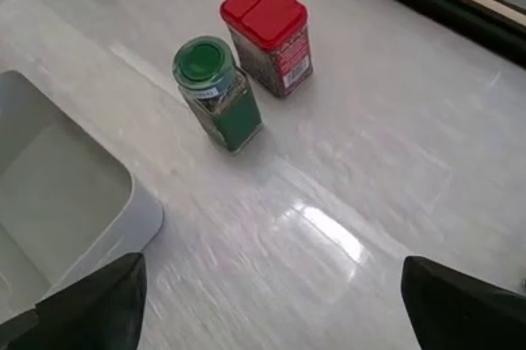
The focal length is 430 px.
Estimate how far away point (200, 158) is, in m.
0.41
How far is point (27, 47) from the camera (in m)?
0.51
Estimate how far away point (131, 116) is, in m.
0.44
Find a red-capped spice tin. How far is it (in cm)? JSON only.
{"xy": [264, 16], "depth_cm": 34.0}
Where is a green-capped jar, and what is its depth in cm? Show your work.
Pixel: (211, 78)
Edges: (191, 108), (245, 76)
Span in pixels = √((245 - 191)² + (108 - 76)²) = 63 px
True span ≈ 4.7 cm
Depth = focal length · true span / span in pixels = 430 · 4.7 / 63 = 32.1 cm
